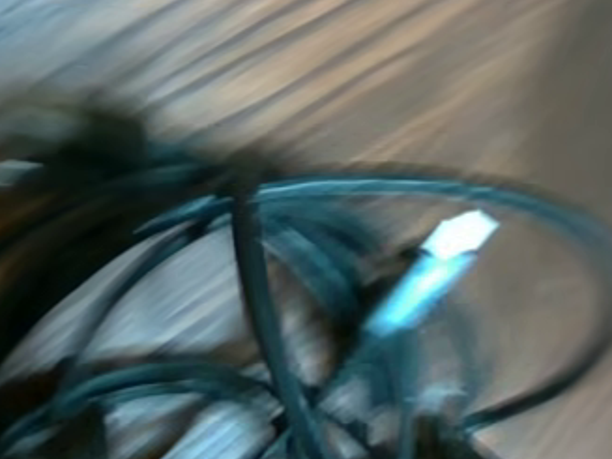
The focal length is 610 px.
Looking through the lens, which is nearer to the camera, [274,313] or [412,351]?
[274,313]

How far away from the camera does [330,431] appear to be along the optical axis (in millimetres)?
158

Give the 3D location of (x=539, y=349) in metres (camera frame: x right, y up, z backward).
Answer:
(0.074, -0.038, -0.198)

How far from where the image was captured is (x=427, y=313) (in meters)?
0.17

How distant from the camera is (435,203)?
0.17 m

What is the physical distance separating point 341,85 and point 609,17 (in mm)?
95

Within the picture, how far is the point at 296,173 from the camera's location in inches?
5.71

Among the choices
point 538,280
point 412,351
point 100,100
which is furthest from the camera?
point 538,280

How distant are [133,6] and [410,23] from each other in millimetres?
69

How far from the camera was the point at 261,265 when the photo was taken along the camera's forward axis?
0.472ft

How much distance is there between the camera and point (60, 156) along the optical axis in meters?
0.12

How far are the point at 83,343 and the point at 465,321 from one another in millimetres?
107

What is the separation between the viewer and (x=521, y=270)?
18.7 centimetres

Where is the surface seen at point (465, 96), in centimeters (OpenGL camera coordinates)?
(4.2, 3.6, -16.5)

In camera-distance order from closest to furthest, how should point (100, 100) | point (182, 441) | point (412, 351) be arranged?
point (100, 100) → point (182, 441) → point (412, 351)

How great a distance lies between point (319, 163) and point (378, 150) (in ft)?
0.06

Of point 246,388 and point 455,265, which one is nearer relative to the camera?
point 246,388

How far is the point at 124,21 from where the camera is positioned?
12.0 cm

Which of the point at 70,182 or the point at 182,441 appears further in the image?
the point at 182,441

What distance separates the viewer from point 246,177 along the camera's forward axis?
139mm

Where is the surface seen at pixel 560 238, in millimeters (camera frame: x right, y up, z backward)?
(78, -3, -193)

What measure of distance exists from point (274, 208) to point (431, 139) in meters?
0.05
